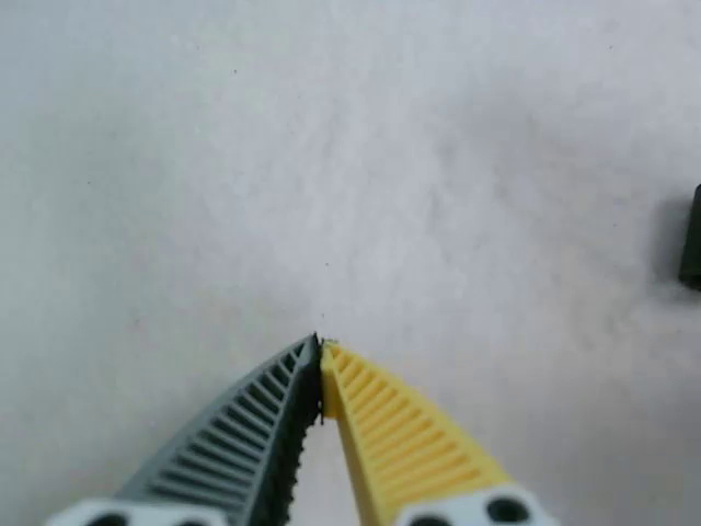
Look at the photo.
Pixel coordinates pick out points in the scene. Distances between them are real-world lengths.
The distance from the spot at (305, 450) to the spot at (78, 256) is 10.2 centimetres.
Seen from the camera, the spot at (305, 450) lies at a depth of 15.0 centimetres.
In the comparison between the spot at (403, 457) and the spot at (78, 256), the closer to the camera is the spot at (403, 457).
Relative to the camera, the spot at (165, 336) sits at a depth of 16.2 centimetres.
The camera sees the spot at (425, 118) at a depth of 18.0 centimetres.
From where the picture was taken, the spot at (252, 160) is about 17.9 centimetres away.
